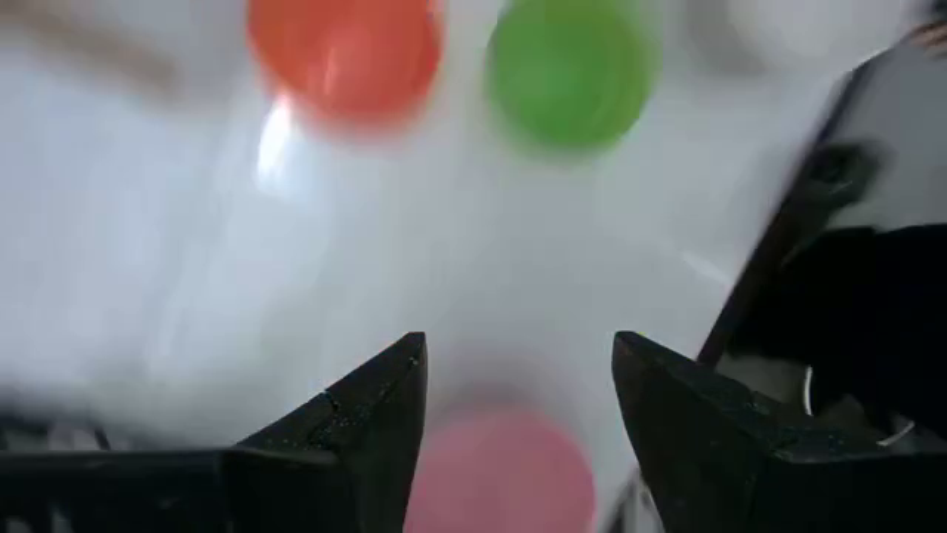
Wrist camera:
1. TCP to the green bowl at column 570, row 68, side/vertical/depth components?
right: 2.2 in, then up: 3.0 in, then forward: 11.1 in
